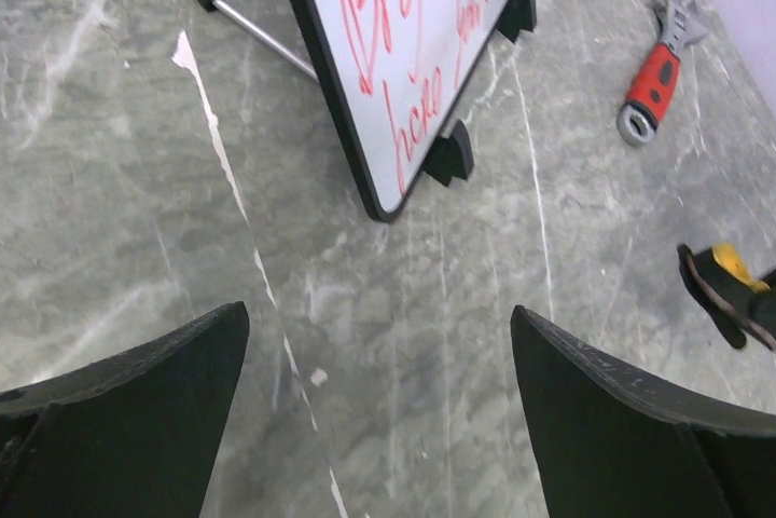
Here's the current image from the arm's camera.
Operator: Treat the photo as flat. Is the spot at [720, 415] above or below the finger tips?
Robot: below
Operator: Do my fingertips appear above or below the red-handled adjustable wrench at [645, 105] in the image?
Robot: below
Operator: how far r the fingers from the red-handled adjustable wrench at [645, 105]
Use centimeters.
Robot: 33.1 cm
